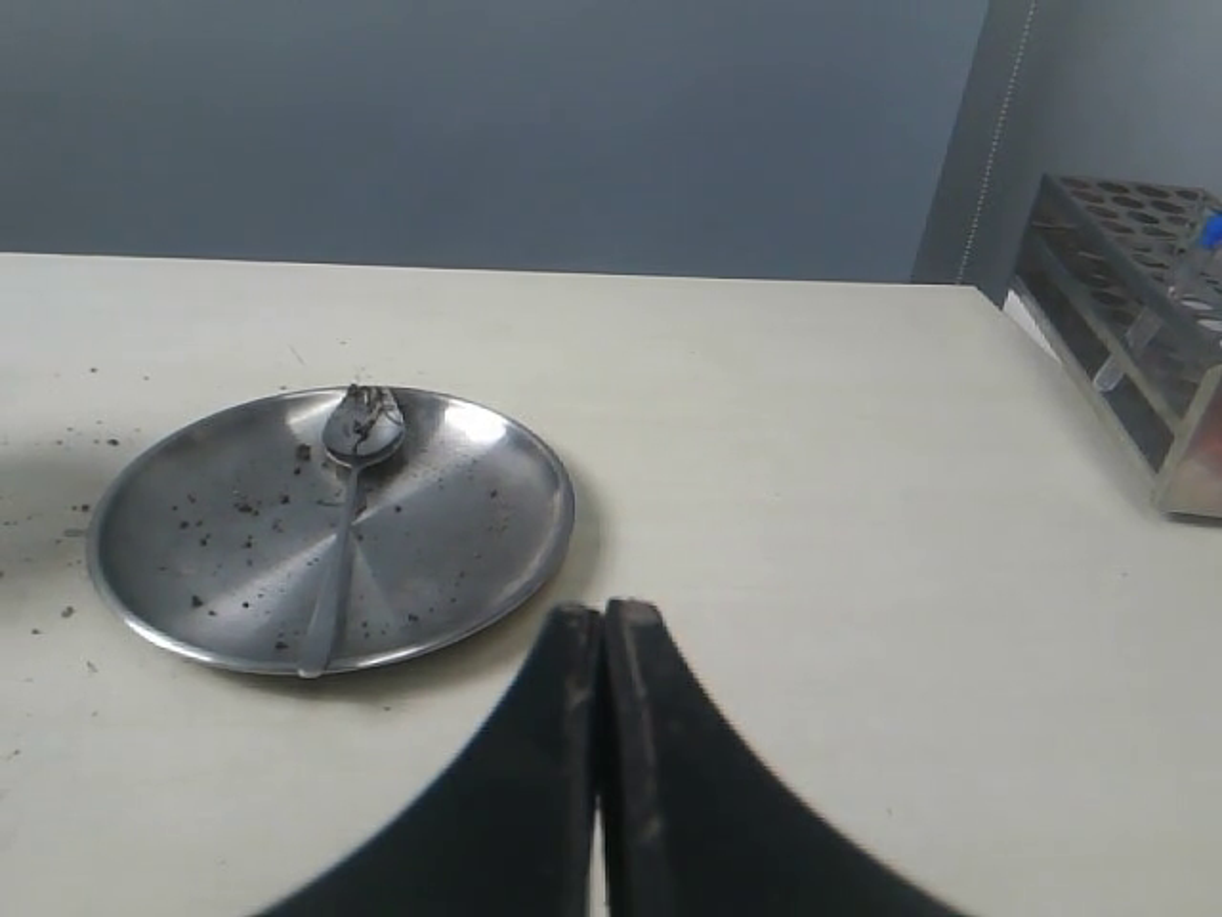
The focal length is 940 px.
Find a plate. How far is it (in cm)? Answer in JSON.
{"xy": [459, 528], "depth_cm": 42.6}
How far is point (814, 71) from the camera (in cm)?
92.6
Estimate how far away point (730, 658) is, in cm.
37.6
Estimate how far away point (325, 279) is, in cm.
64.6
